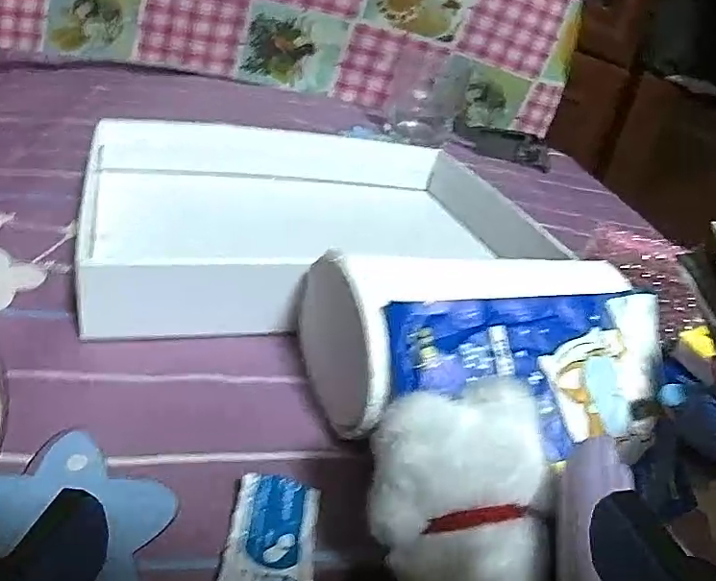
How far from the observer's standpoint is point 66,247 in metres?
0.29

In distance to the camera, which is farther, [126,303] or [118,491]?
[126,303]

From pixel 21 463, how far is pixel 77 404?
0.04 m

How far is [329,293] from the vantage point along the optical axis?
0.23m

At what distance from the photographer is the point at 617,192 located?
2.699ft

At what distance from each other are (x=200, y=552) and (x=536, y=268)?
17.3cm

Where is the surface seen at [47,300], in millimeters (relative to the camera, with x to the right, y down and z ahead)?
(-146, 3, 250)

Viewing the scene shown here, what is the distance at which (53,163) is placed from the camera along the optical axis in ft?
1.25

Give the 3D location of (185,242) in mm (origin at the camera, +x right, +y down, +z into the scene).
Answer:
(-96, -27, 316)

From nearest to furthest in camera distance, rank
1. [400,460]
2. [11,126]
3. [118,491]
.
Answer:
1. [400,460]
2. [118,491]
3. [11,126]

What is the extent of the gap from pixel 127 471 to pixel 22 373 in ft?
0.22

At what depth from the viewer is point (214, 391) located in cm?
22.7

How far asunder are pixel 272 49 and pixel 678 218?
2.249 feet

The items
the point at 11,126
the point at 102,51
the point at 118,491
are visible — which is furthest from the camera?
the point at 102,51

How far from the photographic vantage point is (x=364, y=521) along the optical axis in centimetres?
18.9

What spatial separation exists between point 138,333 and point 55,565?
0.17 metres

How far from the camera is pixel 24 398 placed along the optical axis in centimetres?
19.7

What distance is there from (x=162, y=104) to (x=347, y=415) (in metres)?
0.46

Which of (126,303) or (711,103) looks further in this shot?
(711,103)

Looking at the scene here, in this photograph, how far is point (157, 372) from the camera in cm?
22.9

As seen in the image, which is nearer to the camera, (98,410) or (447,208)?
(98,410)

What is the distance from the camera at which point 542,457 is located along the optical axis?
0.515ft

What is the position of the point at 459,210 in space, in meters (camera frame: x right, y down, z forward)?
(0.076, -0.060, 0.434)
